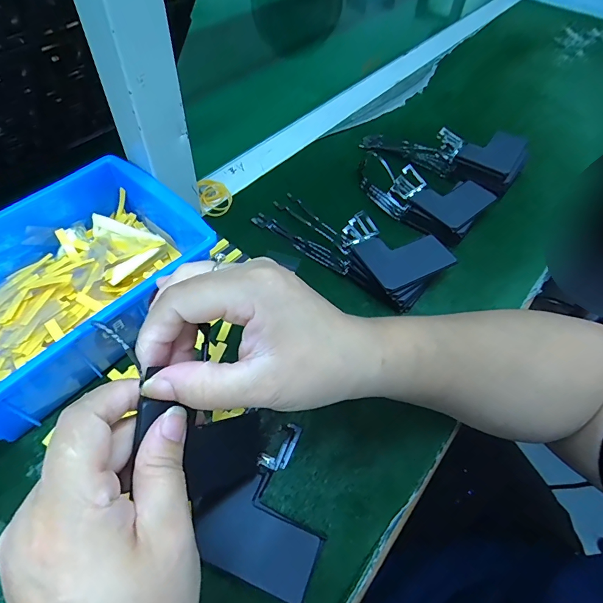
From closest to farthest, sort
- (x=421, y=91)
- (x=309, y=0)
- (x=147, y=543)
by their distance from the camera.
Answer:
(x=147, y=543) → (x=421, y=91) → (x=309, y=0)

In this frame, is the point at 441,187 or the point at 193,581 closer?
the point at 193,581

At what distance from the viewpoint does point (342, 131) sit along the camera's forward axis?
19.11 inches

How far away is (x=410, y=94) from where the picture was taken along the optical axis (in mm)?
546

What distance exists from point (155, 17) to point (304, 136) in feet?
0.807

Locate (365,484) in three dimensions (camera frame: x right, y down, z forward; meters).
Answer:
(0.043, 0.122, 0.258)

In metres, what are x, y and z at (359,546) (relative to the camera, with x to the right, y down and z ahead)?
(0.036, 0.151, 0.239)

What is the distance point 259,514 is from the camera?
9.24 inches

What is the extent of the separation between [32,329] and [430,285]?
0.325m

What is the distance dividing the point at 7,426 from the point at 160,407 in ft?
0.457

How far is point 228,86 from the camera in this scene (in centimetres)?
189.1

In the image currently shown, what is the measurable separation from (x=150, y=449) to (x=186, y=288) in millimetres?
70

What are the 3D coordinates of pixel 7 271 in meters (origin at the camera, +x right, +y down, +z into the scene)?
(-0.236, -0.024, 0.311)

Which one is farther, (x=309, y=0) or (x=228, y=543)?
(x=309, y=0)

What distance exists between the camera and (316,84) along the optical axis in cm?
174.3

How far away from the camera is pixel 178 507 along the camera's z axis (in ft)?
0.498

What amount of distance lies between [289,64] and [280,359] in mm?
1878

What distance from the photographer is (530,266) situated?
0.388 m

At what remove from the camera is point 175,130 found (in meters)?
0.306

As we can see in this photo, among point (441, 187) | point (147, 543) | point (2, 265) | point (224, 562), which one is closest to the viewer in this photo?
point (147, 543)

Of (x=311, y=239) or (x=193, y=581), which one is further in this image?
(x=311, y=239)

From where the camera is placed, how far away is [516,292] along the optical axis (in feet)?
1.208

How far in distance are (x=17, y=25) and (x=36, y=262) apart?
164mm
